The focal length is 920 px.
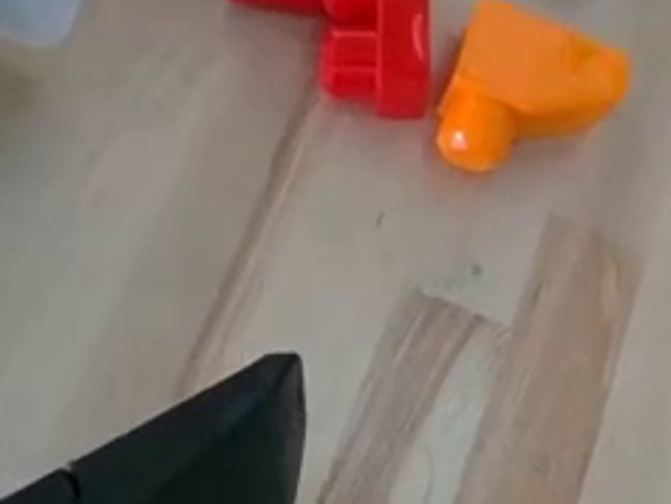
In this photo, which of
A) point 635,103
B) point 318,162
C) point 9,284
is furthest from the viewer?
point 635,103

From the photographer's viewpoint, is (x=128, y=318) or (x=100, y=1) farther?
(x=100, y=1)

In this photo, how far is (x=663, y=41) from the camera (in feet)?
1.219

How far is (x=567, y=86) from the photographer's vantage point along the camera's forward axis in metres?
0.326

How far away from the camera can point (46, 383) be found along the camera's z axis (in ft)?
1.020

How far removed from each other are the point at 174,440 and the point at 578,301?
0.902 ft

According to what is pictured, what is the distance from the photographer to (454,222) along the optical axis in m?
0.340

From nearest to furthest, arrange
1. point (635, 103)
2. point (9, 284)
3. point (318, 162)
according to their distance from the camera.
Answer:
point (9, 284)
point (318, 162)
point (635, 103)

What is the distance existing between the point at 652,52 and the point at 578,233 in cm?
9.0

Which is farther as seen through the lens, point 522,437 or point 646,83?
point 646,83

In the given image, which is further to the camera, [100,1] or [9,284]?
[100,1]

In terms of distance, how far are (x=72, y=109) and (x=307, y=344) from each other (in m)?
0.114

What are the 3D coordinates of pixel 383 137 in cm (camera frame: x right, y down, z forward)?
(1.9, -4.3, 34.5)

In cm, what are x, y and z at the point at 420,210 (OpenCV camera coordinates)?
(3.2, -1.5, 33.9)

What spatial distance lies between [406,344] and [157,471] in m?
0.252

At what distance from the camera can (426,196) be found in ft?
1.120

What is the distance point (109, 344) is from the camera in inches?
12.44

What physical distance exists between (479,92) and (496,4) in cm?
3.6

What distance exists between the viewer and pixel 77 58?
1.112 ft

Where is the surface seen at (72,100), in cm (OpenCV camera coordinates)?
(-8.8, -5.3, 33.5)

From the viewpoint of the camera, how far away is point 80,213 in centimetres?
32.5

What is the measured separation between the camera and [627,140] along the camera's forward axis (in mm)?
358
